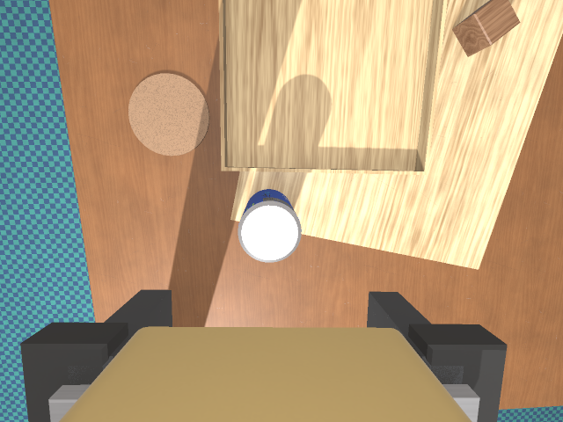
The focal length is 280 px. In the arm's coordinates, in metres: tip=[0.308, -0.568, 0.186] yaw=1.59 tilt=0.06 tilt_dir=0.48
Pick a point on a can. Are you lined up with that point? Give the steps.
Can: at (269, 227)
Going straight down, the gripper lands at: (268, 227)
Offset right in the picture: about 0.001 m
Offset up in the picture: about 0.000 m
Picture right, in the arm's axes = (cos(yaw), sin(yaw)) = (cos(1.59), sin(1.59)) = (-0.019, 1.000)
Picture up, in the arm's axes = (-sin(yaw), cos(yaw)) = (-1.000, -0.019)
Move = offset right * picture right + offset up * picture up = 0.001 * (-0.019, 1.000) + 0.000 * (-1.000, -0.019) = (0.000, 0.001) m
Goal = tip + move = (0.308, -0.568) + (0.000, 0.001) = (0.308, -0.567) m
Length of the move = sqrt(0.000^2 + 0.001^2) = 0.001 m
Lined up (within 0.02 m)? 0.001 < 0.02, so yes
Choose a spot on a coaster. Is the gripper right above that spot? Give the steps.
Coaster: at (169, 114)
Going straight down, the gripper lands at: (268, 227)
Offset right in the picture: about -0.132 m
Offset up in the picture: about 0.123 m
Picture right, in the arm's axes = (cos(yaw), sin(yaw)) = (cos(1.59), sin(1.59)) = (-0.019, 1.000)
Picture up, in the arm's axes = (-sin(yaw), cos(yaw)) = (-1.000, -0.019)
Move = offset right * picture right + offset up * picture up = -0.132 * (-0.019, 1.000) + 0.123 * (-1.000, -0.019) = (-0.120, -0.134) m
Goal = tip + move = (0.308, -0.568) + (-0.120, -0.134) = (0.188, -0.702) m
Length of the move = sqrt((-0.120)^2 + (-0.134)^2) = 0.180 m
Lined up (within 0.02 m)? 0.180 >= 0.02, so no
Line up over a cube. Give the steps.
Cube: at (486, 25)
Going straight down, the gripper lands at: (268, 227)
Offset right in the picture: about 0.257 m
Offset up in the picture: about 0.230 m
Picture right, in the arm's axes = (cos(yaw), sin(yaw)) = (cos(1.59), sin(1.59)) = (-0.019, 1.000)
Picture up, in the arm's axes = (-sin(yaw), cos(yaw)) = (-1.000, -0.019)
Move = offset right * picture right + offset up * picture up = 0.257 * (-0.019, 1.000) + 0.230 * (-1.000, -0.019) = (-0.235, 0.253) m
Goal = tip + move = (0.308, -0.568) + (-0.235, 0.253) = (0.073, -0.315) m
Length of the move = sqrt((-0.235)^2 + 0.253^2) = 0.345 m
Lined up already (within 0.02 m)? 0.345 >= 0.02, so no
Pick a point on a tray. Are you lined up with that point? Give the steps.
Tray: at (329, 84)
Going straight down, the gripper lands at: (268, 227)
Offset right in the picture: about 0.080 m
Offset up in the picture: about 0.167 m
Picture right, in the arm's axes = (cos(yaw), sin(yaw)) = (cos(1.59), sin(1.59)) = (-0.019, 1.000)
Picture up, in the arm's axes = (-sin(yaw), cos(yaw)) = (-1.000, -0.019)
Move = offset right * picture right + offset up * picture up = 0.080 * (-0.019, 1.000) + 0.167 * (-1.000, -0.019) = (-0.169, 0.077) m
Goal = tip + move = (0.308, -0.568) + (-0.169, 0.077) = (0.139, -0.491) m
Length of the move = sqrt((-0.169)^2 + 0.077^2) = 0.186 m
Lined up (within 0.02 m)? 0.186 >= 0.02, so no
